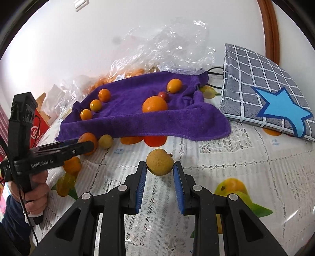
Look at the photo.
### depth from camera for the spot at (206,99)
23.5 centimetres

### Is the spot at (103,192) nearer the camera than the tan round fruit seen at (159,162), or is it the reverse?
the tan round fruit seen at (159,162)

### Would the spot at (107,141) be farther from the viewpoint than the spot at (174,99)?
nope

### What's the distance from my viewpoint to the spot at (153,235)?
8.9 centimetres

### Estimate the distance from the camera to the spot at (250,61).
22.3 centimetres

